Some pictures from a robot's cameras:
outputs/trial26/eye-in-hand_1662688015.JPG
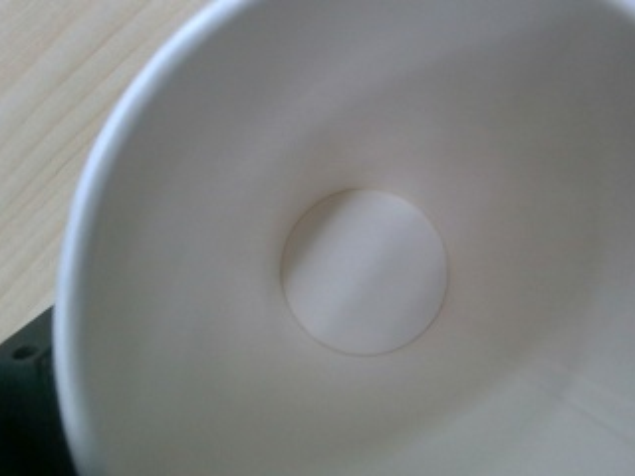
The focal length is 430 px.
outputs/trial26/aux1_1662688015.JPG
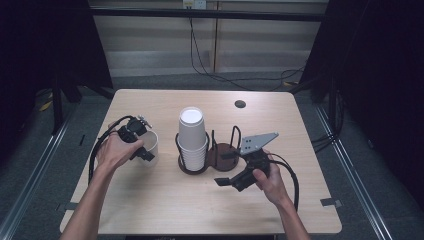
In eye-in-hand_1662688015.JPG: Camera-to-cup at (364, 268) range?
roughly 15.1 centimetres
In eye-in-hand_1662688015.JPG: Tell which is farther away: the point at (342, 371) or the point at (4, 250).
the point at (4, 250)
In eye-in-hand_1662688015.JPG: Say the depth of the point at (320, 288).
roughly 15.1 centimetres
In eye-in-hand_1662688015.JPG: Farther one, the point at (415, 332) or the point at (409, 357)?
the point at (415, 332)
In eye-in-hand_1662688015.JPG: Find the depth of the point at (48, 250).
roughly 15.8 centimetres
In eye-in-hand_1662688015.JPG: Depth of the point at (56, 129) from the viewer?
roughly 16.0 centimetres
